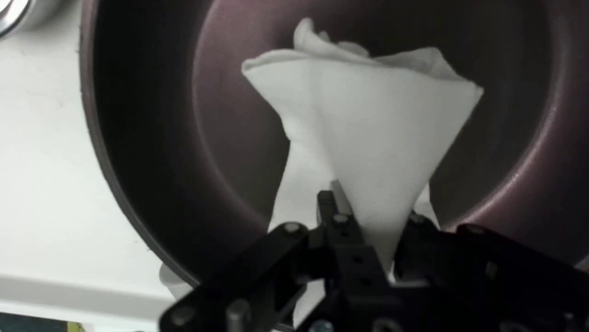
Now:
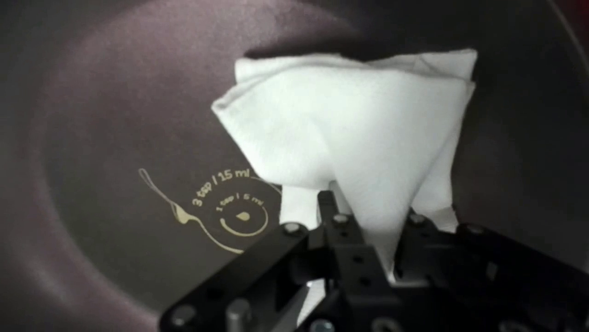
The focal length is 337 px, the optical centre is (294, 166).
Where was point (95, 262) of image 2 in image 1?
[239, 190]
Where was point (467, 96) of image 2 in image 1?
moved
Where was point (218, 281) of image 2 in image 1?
on the gripper
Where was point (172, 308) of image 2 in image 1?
on the gripper
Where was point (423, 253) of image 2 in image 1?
on the gripper
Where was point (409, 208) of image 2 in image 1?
on the gripper
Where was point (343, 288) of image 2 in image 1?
on the gripper
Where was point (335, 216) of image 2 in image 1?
on the gripper
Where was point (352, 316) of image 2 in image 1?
on the gripper
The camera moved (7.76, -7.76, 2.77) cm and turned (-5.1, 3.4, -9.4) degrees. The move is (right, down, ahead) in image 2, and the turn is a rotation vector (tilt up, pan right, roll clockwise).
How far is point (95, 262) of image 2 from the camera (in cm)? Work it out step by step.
In image 1: (239, 190)
Lens distortion: small
Corrected for the turn = (239, 190) rotated by (5.1, -3.4, 9.4) degrees = (218, 149)
Parallax in x = 218 - 95 = 123 px
Pixels from centre = 218 - 294 = -76 px
Depth = (focal length × move right - pixels from centre × move ahead) / parallax = (337 × 7.76 - (-76) × 2.77) / 123 = (2615.12 - (-210.52)) / 123 = 2825.64 / 123 = 23.0 cm
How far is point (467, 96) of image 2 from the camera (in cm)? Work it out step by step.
In image 1: it moved, so can't triangulate
Depth ≈ 14.3 cm
